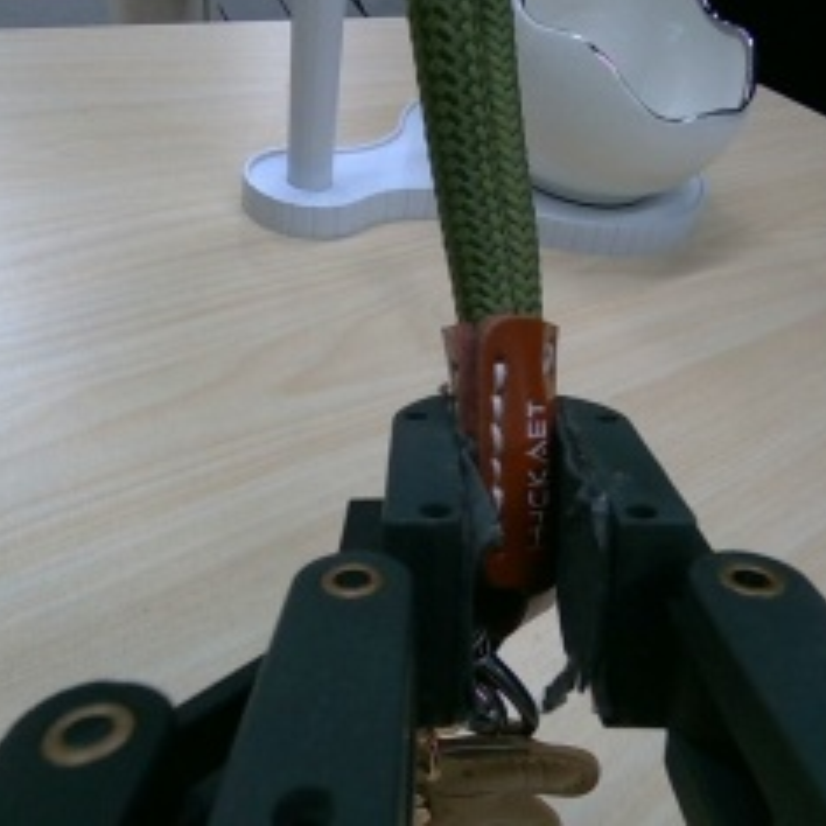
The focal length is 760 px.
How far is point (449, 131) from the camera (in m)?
0.093
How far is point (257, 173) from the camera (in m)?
0.334
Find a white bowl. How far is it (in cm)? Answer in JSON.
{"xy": [607, 117], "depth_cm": 31.3}
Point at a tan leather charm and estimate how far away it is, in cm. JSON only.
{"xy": [502, 348], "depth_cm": 9.4}
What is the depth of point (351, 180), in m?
0.346
